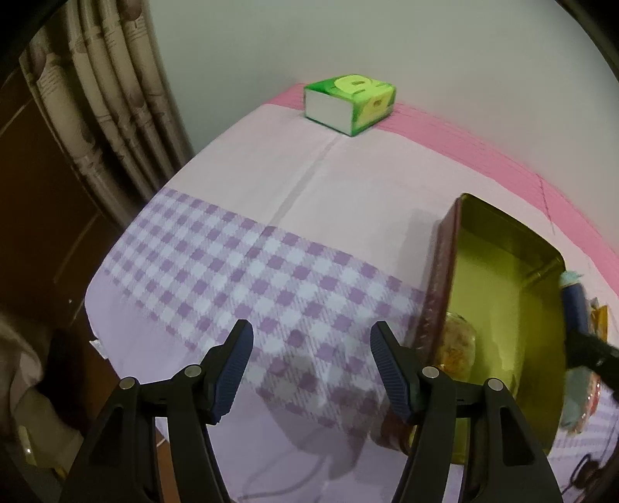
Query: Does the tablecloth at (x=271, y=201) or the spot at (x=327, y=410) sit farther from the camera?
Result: tablecloth at (x=271, y=201)
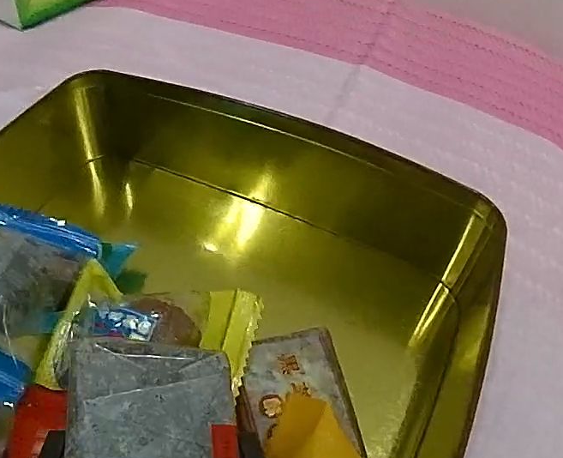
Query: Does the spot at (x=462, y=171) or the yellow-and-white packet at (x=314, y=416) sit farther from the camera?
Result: spot at (x=462, y=171)
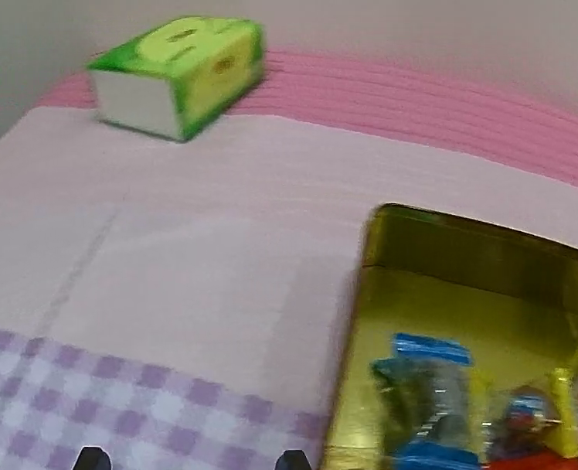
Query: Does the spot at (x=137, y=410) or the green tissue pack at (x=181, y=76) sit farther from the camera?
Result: green tissue pack at (x=181, y=76)
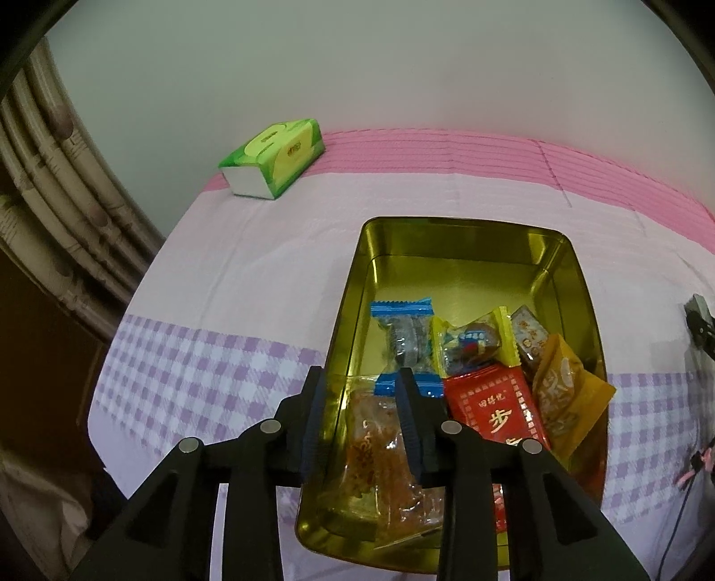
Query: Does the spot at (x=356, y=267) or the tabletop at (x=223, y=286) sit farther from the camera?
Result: tabletop at (x=223, y=286)
